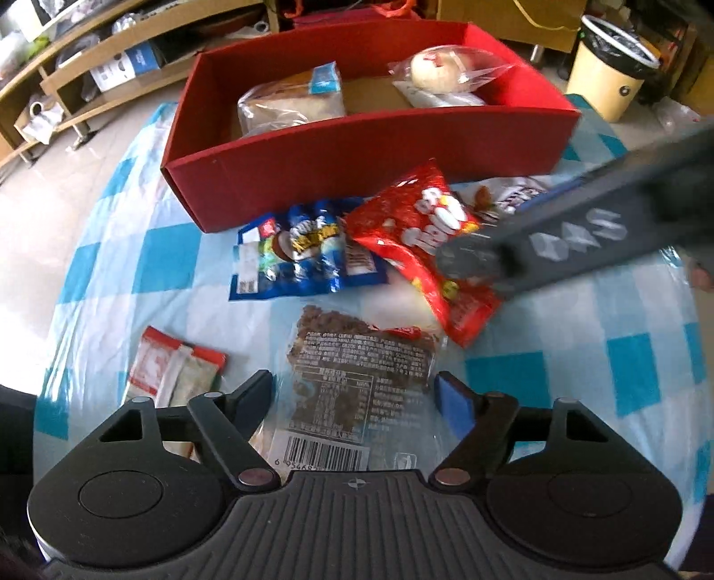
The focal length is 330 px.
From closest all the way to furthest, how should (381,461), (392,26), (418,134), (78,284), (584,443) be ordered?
(584,443)
(381,461)
(418,134)
(78,284)
(392,26)

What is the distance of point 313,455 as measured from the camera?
0.127 m

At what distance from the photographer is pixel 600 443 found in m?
0.061

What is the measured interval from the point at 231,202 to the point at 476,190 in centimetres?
16.9

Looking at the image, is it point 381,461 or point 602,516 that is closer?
point 602,516

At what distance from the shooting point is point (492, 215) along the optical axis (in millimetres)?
207

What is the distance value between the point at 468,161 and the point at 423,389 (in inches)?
6.20

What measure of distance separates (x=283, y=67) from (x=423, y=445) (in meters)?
0.335

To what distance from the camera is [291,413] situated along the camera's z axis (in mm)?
135

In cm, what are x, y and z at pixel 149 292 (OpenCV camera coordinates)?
(-14.3, -0.6, 19.9)

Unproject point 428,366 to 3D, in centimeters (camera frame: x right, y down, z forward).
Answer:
(3.2, 2.9, 14.6)

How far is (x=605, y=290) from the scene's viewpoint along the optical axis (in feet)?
0.635

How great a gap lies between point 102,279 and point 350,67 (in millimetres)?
301

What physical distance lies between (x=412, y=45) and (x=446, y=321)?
28.9cm

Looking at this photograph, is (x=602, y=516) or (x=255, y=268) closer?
(x=602, y=516)

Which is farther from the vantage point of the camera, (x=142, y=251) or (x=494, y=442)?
(x=142, y=251)

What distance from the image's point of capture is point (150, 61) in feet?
1.984

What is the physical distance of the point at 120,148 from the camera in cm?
68.1

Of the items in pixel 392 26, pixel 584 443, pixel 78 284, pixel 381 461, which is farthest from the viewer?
pixel 392 26

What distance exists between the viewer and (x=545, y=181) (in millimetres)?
229

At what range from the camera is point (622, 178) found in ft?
0.149

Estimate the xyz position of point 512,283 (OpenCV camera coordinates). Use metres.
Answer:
(0.038, -0.005, 0.076)

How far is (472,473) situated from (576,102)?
0.445m
